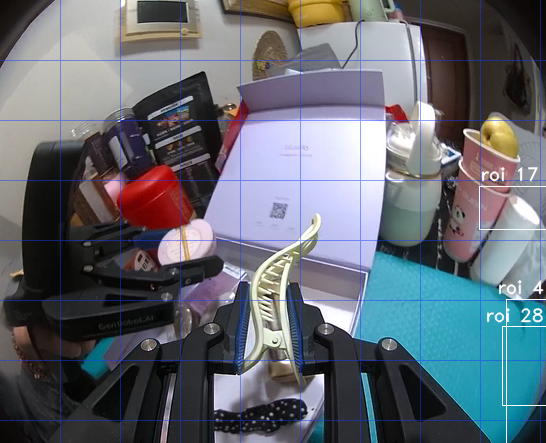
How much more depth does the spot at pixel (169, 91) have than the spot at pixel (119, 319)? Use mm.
173 millimetres
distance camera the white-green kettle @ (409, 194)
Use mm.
201 millimetres
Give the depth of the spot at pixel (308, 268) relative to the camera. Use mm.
219 millimetres
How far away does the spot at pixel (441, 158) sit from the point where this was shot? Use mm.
170 millimetres
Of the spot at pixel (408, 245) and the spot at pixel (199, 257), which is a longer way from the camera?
the spot at pixel (408, 245)
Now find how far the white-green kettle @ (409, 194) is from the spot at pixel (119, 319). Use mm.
283 millimetres
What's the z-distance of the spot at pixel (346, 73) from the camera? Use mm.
201 millimetres
